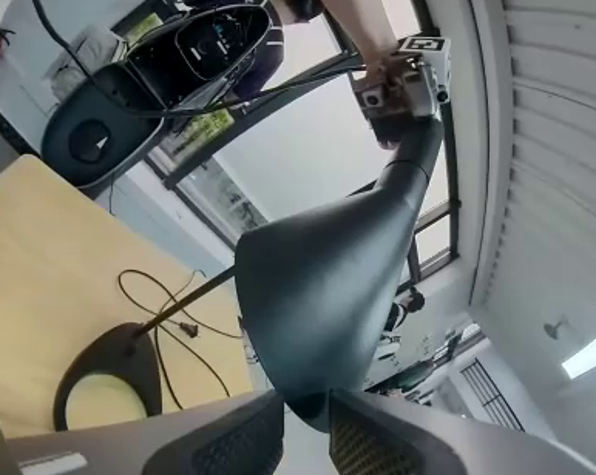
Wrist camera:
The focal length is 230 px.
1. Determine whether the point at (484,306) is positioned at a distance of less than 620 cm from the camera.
yes
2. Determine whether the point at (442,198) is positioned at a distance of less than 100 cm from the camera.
no
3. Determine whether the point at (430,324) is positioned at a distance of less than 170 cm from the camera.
no
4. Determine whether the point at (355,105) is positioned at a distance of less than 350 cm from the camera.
yes
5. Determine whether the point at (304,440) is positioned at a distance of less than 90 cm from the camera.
no
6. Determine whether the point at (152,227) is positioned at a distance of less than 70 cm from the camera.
no
